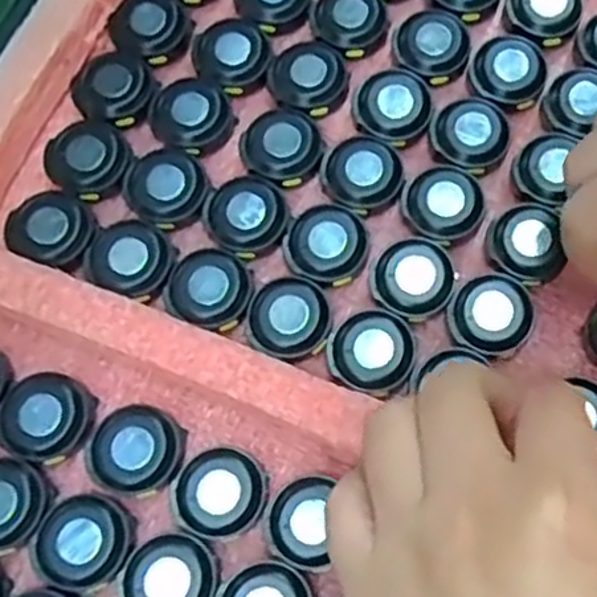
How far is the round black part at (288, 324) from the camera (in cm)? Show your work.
Opposite edges: (246, 320), (330, 320)
Actual size ~ 3.0 cm
Size in pixels = 330 - 246 = 84 px
Focal length ~ 830 px
Distance from the camera = focal length * actual size / size in pixels = 830 * 3.0 / 84 = 29.6 cm
